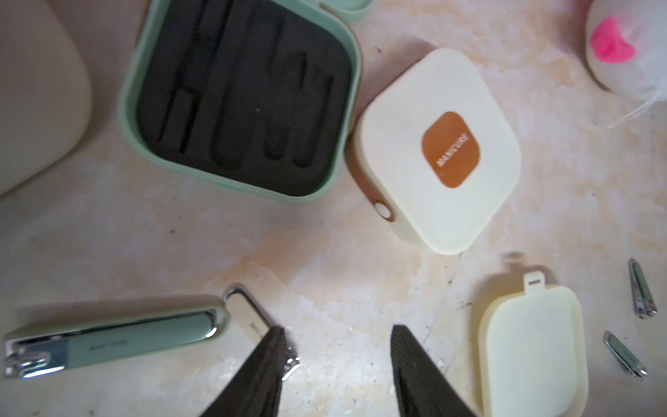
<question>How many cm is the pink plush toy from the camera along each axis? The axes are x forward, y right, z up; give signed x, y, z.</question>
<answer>(18.9, 22.4, 11.1)</answer>
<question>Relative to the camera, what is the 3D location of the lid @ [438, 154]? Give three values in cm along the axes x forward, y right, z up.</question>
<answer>(14.2, 6.2, 2.9)</answer>
